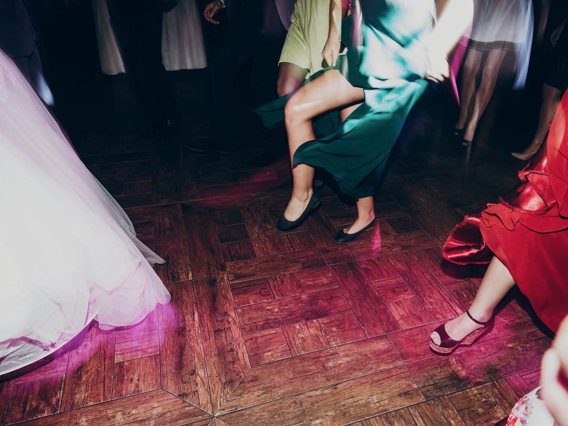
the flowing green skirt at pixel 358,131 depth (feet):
5.5
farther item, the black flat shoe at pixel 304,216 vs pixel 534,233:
black flat shoe at pixel 304,216
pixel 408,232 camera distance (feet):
6.4
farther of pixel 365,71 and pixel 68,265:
pixel 365,71
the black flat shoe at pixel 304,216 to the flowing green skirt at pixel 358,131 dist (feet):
1.5
